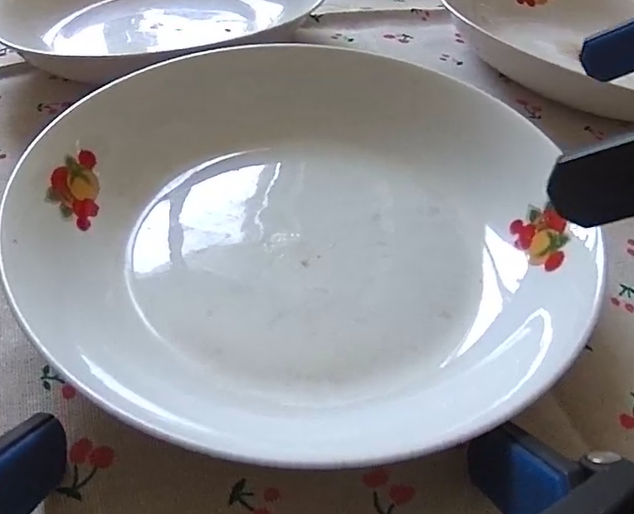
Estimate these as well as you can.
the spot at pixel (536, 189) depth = 20.1 centimetres.
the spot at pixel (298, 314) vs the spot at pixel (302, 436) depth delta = 4.1 centimetres.
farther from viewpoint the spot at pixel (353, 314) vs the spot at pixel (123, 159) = The spot at pixel (123, 159).
